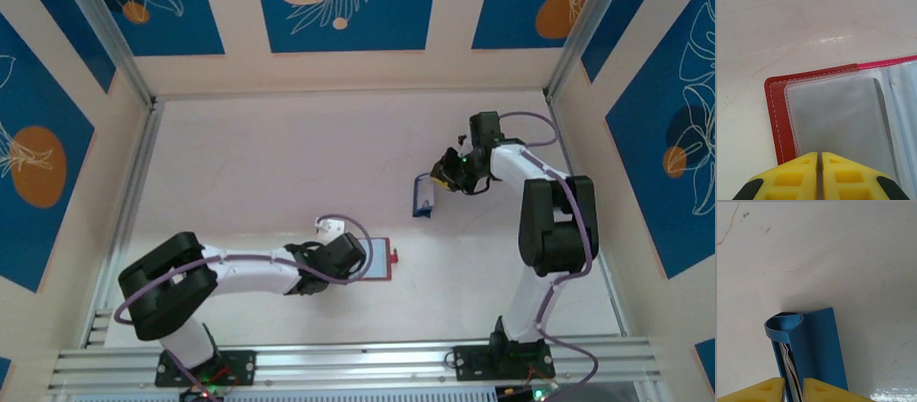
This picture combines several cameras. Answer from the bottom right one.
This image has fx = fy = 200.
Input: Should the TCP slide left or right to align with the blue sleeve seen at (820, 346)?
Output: right
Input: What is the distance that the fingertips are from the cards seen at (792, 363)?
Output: 0.017 metres
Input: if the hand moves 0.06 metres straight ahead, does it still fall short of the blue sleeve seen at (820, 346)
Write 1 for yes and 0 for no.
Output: 0
